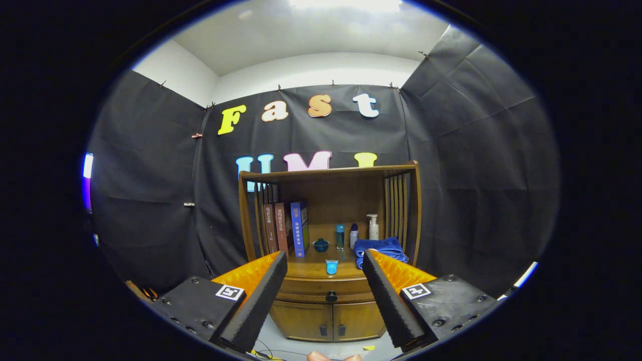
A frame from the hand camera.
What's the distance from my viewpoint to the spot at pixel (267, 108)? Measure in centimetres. 122.3 cm
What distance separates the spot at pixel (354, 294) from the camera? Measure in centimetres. 42.2 cm
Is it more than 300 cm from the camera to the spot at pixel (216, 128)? no
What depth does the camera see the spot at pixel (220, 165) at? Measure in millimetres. 1204 mm
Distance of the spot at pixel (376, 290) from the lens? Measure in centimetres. 9.0 cm
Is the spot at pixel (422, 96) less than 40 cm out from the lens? no
